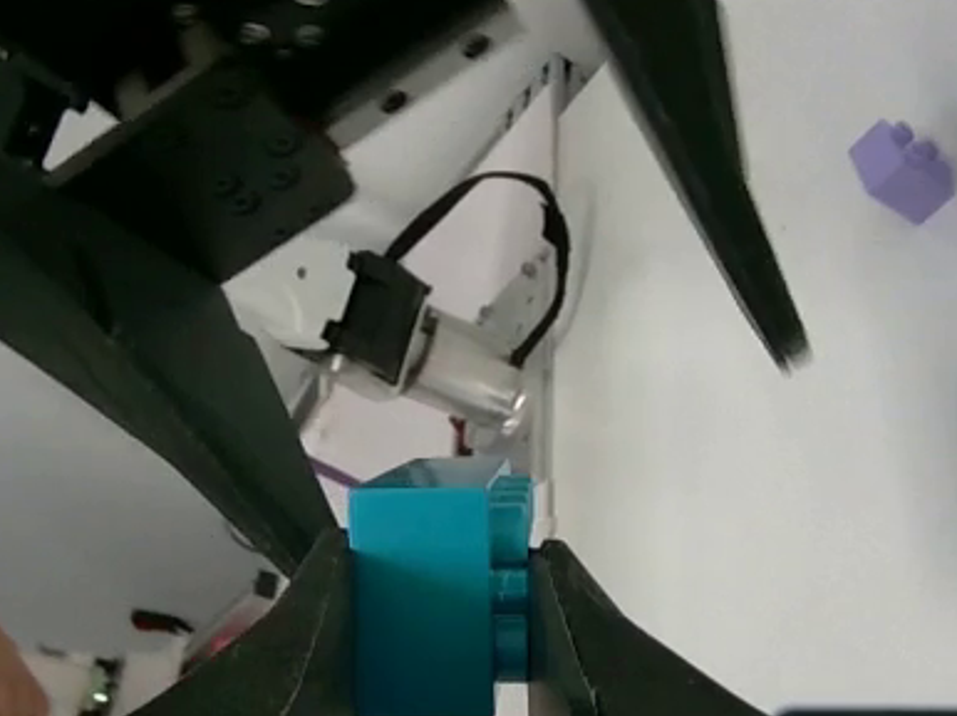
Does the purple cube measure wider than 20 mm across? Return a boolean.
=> true
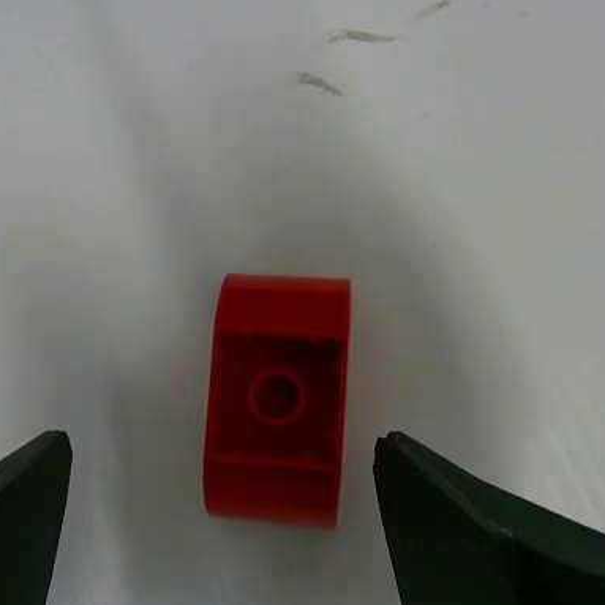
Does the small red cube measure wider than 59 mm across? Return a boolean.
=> false
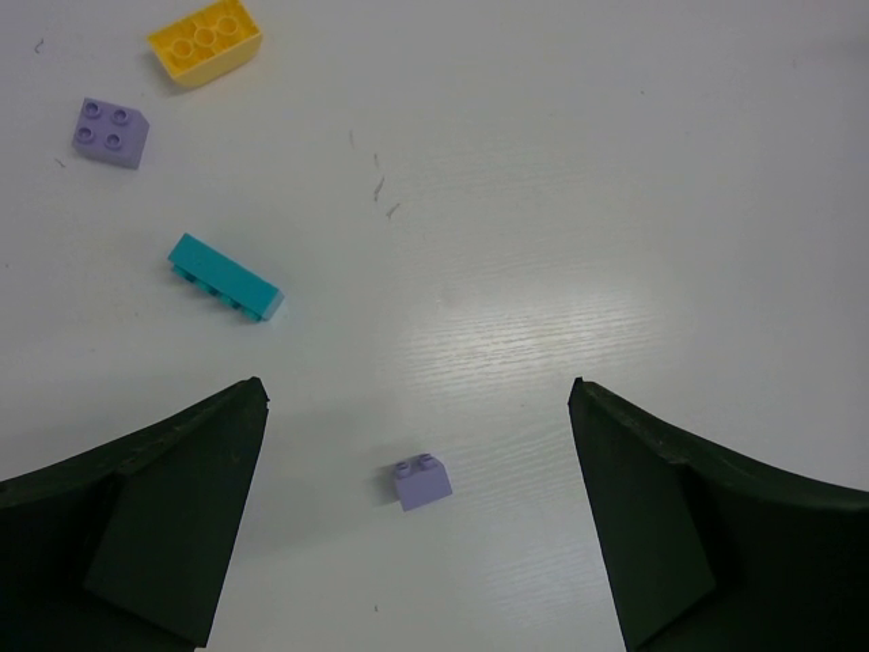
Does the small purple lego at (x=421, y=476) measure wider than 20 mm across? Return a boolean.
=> true
